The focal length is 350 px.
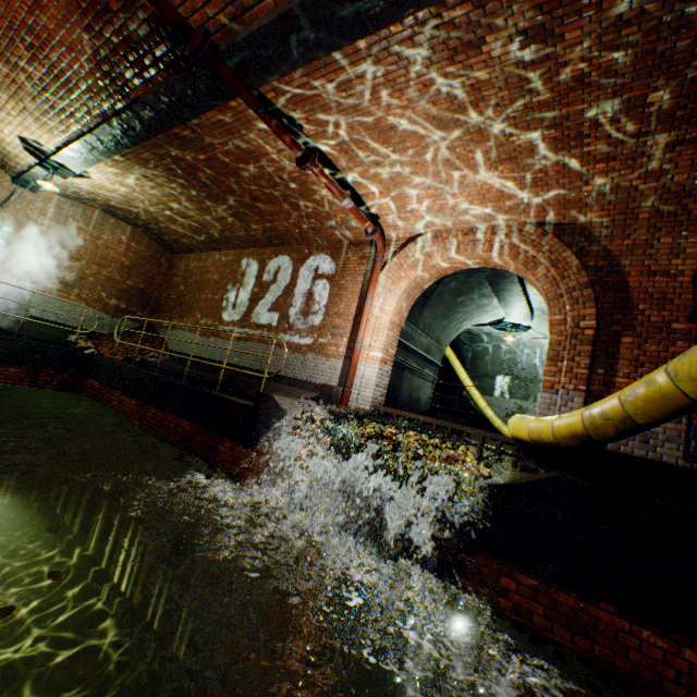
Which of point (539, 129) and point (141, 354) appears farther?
point (141, 354)

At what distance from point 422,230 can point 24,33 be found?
7311 millimetres

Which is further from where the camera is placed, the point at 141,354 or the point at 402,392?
the point at 141,354

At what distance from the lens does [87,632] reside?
20.7 ft

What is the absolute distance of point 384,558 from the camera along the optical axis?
4168mm

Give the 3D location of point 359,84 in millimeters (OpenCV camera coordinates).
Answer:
(152, -3514, 4637)

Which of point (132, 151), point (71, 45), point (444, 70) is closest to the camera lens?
point (444, 70)

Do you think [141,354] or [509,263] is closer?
[509,263]

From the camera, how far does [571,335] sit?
5723 millimetres

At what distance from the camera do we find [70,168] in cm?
841

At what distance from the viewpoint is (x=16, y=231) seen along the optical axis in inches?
410

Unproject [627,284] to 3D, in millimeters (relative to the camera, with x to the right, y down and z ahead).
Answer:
(4456, -1016, 5559)

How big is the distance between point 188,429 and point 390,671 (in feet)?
17.3

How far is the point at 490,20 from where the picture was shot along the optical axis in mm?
3527

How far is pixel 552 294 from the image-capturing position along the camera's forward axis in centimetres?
614

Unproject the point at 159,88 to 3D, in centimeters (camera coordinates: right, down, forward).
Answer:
(-283, -388, 521)

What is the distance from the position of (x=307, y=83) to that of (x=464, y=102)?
2141 millimetres

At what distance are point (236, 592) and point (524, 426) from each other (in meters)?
5.04

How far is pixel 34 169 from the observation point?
8.95 metres

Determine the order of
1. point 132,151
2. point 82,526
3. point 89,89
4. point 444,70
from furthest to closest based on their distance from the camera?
point 82,526, point 132,151, point 89,89, point 444,70

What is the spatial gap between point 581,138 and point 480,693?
22.3ft

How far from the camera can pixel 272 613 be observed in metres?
5.02

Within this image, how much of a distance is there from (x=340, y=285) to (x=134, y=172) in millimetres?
5692
